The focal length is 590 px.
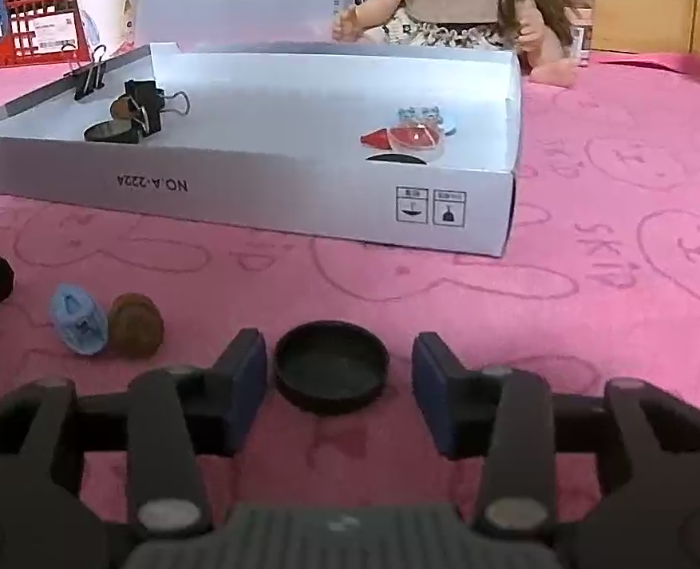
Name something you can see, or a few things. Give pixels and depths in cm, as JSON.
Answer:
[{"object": "black cap", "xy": [330, 365], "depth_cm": 16.1}]

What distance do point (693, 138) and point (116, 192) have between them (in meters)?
0.350

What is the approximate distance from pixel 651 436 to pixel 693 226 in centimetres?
21.2

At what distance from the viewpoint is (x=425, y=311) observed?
0.202m

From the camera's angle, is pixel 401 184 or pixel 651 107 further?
pixel 651 107

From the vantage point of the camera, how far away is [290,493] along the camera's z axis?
0.463 ft

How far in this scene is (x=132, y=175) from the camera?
249 mm

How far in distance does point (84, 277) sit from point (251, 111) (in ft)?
0.647

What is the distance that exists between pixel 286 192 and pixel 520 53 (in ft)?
1.062

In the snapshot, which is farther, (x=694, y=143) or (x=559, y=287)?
(x=694, y=143)

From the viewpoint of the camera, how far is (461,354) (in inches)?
7.23

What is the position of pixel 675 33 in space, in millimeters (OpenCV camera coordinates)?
(329, -239, 491)

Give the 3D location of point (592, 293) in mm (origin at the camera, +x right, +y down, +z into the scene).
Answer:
(89, 5, 207)

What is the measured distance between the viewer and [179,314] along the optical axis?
0.659ft

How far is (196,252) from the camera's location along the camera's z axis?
233 millimetres

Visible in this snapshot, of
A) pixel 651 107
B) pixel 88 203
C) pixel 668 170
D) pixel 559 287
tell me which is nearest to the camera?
pixel 559 287

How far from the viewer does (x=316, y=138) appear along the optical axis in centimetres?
33.2

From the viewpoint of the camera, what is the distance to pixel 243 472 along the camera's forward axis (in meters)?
0.146
